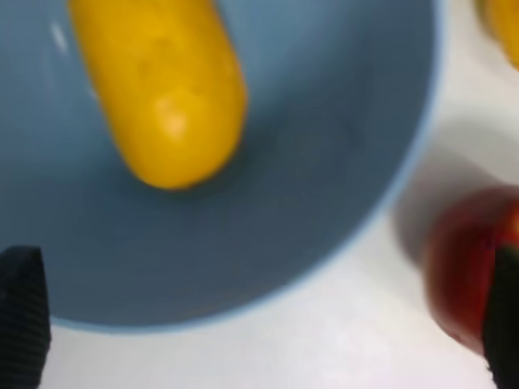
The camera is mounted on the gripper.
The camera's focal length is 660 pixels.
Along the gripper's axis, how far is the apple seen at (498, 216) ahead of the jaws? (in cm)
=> About 13.7 cm, forward only.
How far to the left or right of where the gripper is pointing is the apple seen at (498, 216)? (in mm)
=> Approximately 103 mm right.
